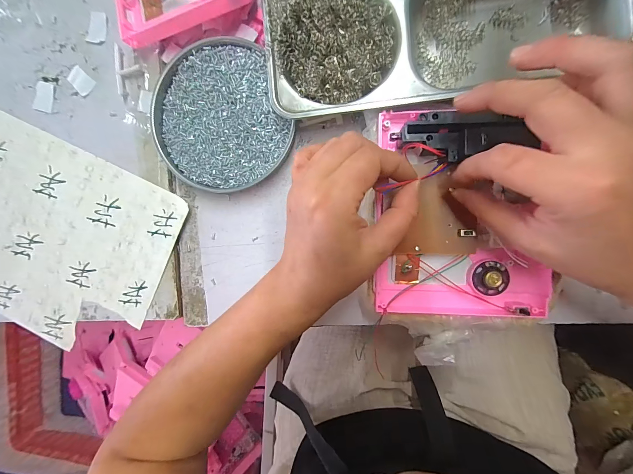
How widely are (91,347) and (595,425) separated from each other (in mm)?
1150

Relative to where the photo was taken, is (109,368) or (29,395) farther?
(29,395)

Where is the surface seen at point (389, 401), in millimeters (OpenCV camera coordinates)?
(95, 214, 378)

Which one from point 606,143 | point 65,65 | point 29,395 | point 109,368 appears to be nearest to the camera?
point 606,143

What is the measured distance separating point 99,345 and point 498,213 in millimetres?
995

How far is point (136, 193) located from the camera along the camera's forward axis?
29.8cm

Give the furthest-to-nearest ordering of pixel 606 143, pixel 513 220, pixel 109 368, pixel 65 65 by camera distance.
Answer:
1. pixel 109 368
2. pixel 65 65
3. pixel 513 220
4. pixel 606 143

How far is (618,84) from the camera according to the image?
136 mm

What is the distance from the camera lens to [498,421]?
330 millimetres

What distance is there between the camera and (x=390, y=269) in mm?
252

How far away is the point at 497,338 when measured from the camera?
329 mm

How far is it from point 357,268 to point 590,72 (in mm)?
156

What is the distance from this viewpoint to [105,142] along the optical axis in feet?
0.988

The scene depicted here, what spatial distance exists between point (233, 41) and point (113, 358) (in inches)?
32.59

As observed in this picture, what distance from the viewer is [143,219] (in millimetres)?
299

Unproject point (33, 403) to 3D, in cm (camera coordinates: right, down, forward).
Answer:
(-85.0, 50.0, 87.2)

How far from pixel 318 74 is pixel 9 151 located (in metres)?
0.352

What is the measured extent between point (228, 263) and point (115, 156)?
0.162 m

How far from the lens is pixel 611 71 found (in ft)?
0.448

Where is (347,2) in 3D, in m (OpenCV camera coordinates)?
(0.025, -0.189, 0.233)

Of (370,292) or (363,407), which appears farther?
(363,407)

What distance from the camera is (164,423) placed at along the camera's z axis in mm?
228

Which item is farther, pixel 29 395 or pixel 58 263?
pixel 29 395
